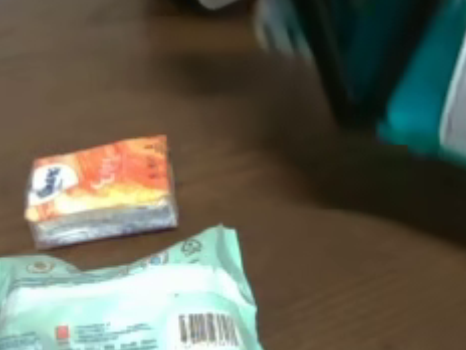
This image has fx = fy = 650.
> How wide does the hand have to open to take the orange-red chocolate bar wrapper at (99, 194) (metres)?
0.046 m
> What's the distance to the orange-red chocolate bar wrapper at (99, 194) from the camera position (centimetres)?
32.2 cm
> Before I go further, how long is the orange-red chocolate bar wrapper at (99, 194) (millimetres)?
74 mm
